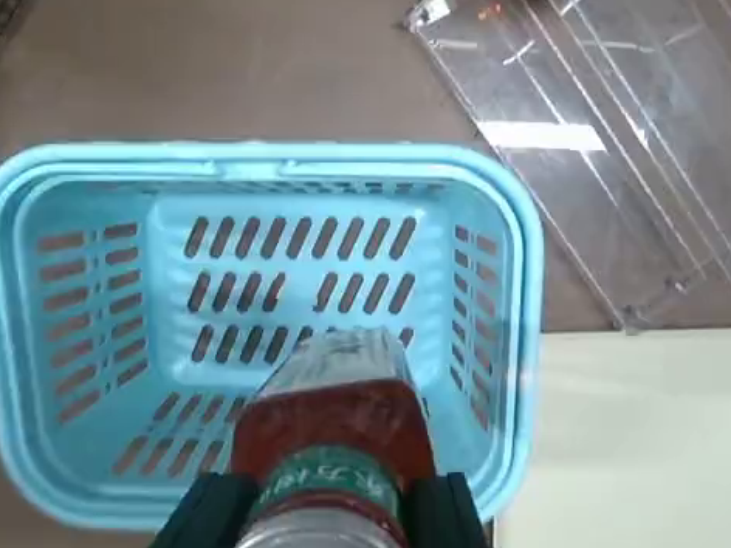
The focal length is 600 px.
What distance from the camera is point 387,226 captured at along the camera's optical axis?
1.657 ft

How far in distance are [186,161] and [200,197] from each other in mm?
180

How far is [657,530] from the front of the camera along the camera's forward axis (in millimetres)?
539

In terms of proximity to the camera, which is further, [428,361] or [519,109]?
[428,361]

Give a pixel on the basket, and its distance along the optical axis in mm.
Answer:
(13,212), 345 mm

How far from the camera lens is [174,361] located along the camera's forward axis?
52.7cm

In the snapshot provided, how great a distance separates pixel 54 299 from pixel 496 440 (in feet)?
0.969

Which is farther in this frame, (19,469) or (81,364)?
(81,364)

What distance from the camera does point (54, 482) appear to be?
0.368 metres

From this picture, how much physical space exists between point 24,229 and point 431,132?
30.4cm

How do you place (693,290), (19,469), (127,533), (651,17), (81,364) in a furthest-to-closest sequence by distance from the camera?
(127,533), (693,290), (651,17), (81,364), (19,469)

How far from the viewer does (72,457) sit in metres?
0.387

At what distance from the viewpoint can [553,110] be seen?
487 millimetres

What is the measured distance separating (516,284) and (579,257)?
197 millimetres

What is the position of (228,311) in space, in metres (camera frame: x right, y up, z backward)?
(-0.119, -0.033, -0.521)

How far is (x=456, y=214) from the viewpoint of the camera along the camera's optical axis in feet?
1.550

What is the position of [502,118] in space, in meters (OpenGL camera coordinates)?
(0.111, 0.125, -0.489)

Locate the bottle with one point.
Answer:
(333, 415)

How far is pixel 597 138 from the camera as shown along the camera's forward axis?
0.489 m
